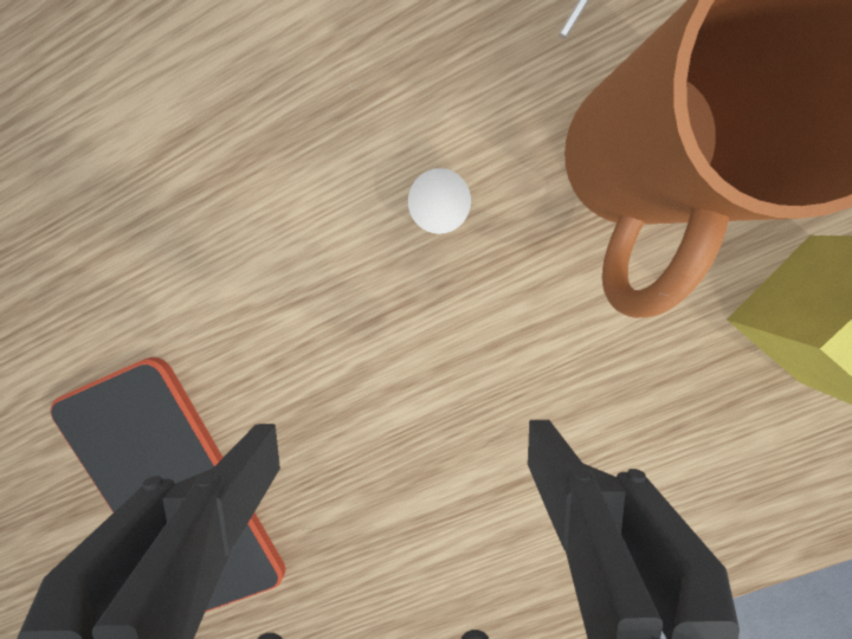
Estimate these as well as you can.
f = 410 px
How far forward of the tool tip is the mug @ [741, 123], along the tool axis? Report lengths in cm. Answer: About 3.8 cm
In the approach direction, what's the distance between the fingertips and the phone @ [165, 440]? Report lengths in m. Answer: About 0.058 m
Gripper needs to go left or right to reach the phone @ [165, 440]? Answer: Left
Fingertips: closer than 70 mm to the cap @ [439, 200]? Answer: Nope
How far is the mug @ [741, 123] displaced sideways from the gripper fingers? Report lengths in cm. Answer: Right: 13.5 cm
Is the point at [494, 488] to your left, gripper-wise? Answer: Nope
